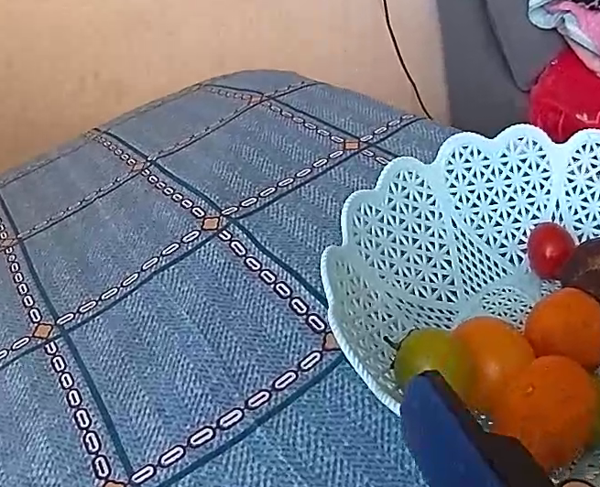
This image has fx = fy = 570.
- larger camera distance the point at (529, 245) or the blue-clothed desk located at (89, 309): blue-clothed desk located at (89, 309)
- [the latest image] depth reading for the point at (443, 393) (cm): 10.3
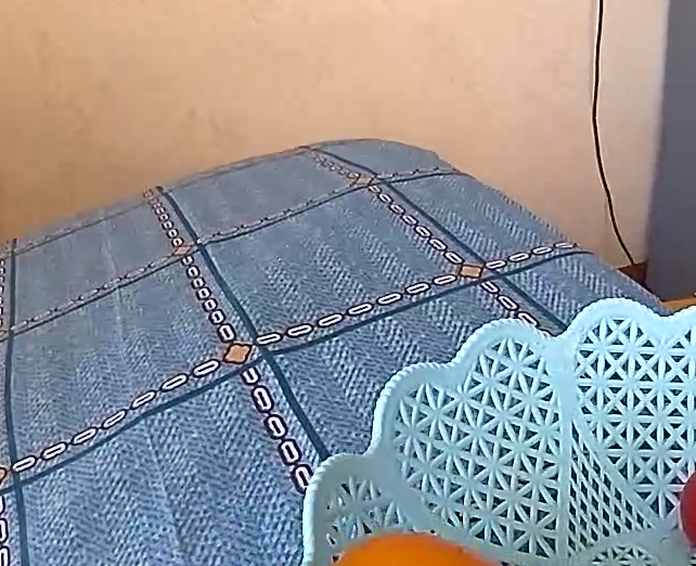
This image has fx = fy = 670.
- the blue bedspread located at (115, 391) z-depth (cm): 29.9
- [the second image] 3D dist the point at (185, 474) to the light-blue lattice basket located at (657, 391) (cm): 17.9
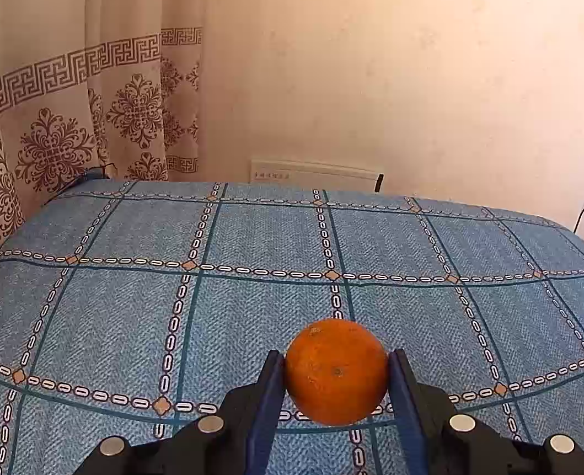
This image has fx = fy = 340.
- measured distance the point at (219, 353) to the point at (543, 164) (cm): 126.3
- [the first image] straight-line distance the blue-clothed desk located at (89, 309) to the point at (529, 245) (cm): 25.4
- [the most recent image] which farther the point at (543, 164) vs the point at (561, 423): point at (543, 164)
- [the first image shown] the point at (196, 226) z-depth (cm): 36.3
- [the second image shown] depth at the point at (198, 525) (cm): 22.5
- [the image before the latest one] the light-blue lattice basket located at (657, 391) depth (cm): 21.2
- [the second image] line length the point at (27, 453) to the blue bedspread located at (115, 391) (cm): 5.1
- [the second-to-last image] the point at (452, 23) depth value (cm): 117.3
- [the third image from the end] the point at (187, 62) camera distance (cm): 119.8
